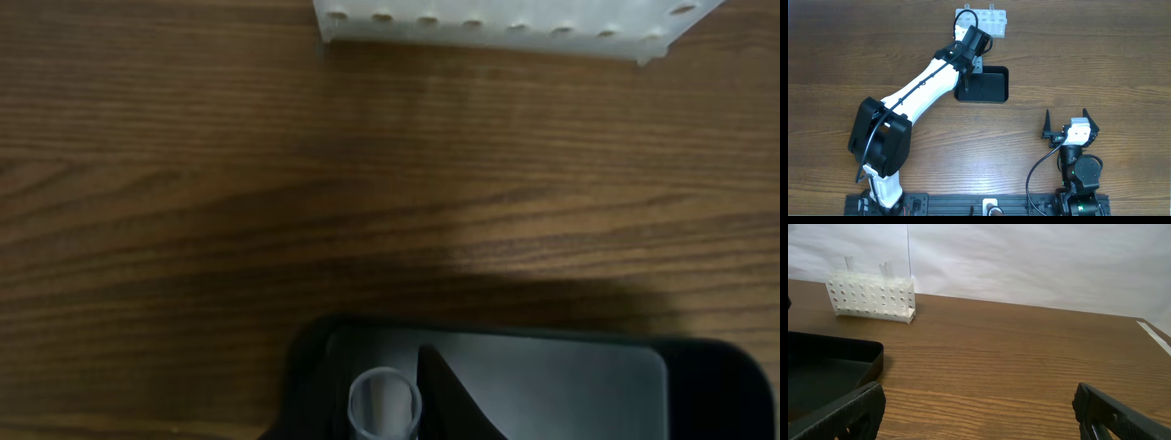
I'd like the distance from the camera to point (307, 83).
About 214 mm.
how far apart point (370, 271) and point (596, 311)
Close to 114 mm.
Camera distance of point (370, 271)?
It's about 198 mm away.
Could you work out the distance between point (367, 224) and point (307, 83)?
Roughly 84 mm in a straight line.
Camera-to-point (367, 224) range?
About 202 mm from the camera.
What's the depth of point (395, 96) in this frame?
Somewhere near 214 mm.
